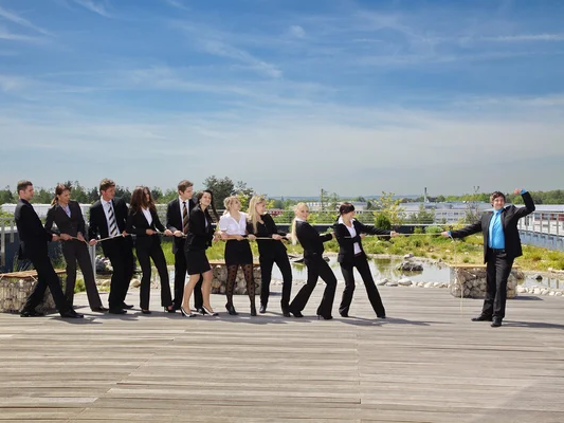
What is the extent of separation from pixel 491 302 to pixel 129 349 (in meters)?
4.26

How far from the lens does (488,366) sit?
571 cm

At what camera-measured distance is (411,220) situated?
31.0 metres

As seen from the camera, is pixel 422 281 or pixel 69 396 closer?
pixel 69 396

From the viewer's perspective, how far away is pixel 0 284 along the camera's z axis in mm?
8758

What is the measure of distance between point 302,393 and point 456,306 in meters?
5.12

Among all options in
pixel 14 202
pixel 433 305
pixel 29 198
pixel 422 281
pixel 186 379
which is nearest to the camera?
pixel 186 379

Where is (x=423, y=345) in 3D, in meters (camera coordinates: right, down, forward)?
(1.36, 1.29, 6.57)

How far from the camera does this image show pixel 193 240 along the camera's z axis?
321 inches

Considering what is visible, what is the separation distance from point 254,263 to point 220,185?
81.4ft

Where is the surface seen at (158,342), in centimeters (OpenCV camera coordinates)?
(-122, 129, 669)

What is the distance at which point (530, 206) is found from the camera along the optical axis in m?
7.85

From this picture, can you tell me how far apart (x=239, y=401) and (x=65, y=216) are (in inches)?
179

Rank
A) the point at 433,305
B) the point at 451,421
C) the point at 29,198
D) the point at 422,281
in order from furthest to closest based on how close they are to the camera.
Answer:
the point at 422,281 → the point at 433,305 → the point at 29,198 → the point at 451,421

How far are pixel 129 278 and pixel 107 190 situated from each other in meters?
1.16

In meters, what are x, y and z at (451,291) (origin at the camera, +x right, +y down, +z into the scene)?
(2.69, 1.27, 10.84)

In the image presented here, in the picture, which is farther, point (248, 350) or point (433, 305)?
point (433, 305)

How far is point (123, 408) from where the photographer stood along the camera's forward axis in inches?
177

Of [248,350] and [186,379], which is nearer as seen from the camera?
[186,379]

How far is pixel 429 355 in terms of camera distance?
610 centimetres

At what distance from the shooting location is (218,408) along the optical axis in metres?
4.49

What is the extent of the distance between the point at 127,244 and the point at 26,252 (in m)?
1.22

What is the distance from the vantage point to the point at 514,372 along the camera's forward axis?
5512 millimetres
